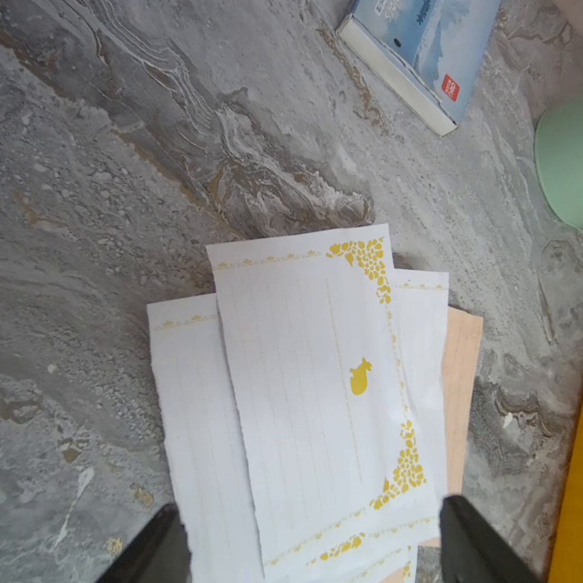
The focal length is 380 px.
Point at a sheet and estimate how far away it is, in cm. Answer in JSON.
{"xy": [344, 496], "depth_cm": 19.6}
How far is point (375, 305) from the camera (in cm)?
21.0
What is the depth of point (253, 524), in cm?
17.8
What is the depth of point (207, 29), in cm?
19.3
